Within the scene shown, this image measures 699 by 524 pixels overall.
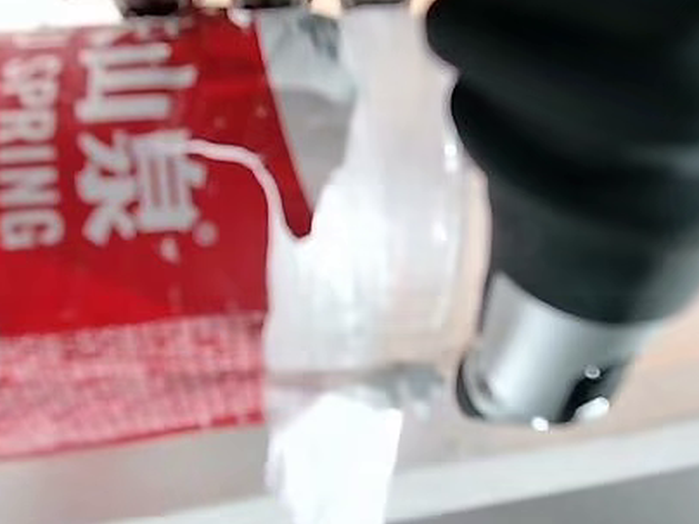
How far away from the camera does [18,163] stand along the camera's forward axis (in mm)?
80

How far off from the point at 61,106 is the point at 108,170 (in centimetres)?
1.3

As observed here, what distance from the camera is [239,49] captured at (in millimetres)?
81

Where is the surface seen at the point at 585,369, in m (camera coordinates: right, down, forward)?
(0.034, 0.016, 0.079)

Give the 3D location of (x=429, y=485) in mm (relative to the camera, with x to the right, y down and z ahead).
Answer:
(18, 51, 120)

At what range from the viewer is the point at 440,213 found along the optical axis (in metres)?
0.08

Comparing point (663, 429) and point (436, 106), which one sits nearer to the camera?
point (436, 106)

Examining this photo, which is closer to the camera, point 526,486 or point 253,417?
point 253,417

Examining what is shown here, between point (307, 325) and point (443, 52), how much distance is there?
0.139 feet

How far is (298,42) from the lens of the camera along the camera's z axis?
3.21 inches

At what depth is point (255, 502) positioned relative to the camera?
11.3 cm

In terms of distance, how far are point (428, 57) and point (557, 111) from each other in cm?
2.8

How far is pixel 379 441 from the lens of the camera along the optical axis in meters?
0.09

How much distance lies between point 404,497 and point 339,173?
7.9 centimetres

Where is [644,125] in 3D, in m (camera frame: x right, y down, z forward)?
(0.029, -0.013, 0.055)

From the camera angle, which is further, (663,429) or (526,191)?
(663,429)

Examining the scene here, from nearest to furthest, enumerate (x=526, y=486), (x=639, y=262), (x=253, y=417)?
(x=639, y=262) < (x=253, y=417) < (x=526, y=486)

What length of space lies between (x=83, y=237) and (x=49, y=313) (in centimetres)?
1.3

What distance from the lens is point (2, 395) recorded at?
0.09 m

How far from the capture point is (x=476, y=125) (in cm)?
6.7

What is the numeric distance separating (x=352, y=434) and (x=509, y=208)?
45 mm

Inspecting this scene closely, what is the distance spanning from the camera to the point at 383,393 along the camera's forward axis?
0.09 metres

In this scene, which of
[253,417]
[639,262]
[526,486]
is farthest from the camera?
[526,486]
